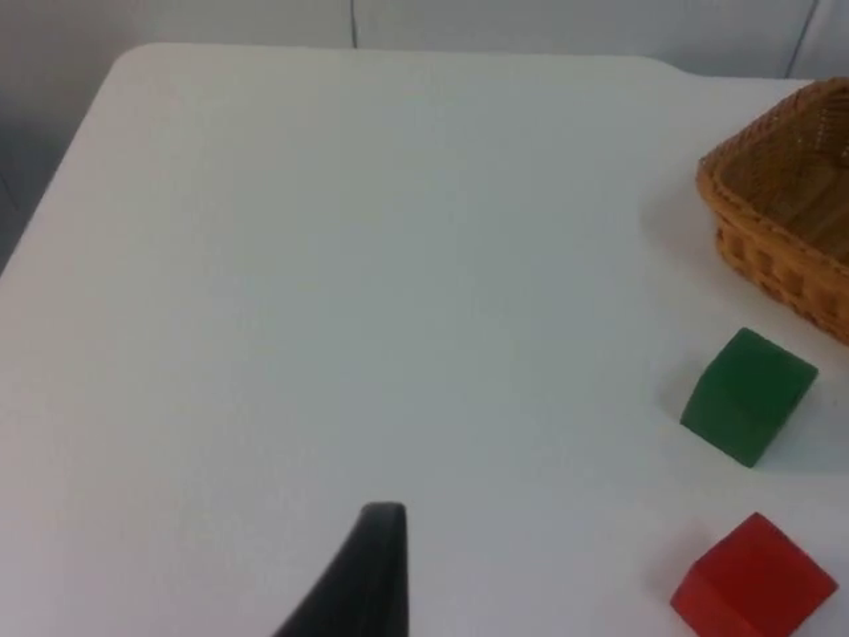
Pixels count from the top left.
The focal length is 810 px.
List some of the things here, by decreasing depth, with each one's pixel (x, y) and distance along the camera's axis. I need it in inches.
1. brown wicker basket: [778, 190]; 23.8 in
2. green cube: [748, 392]; 17.7 in
3. red cube: [755, 581]; 15.0 in

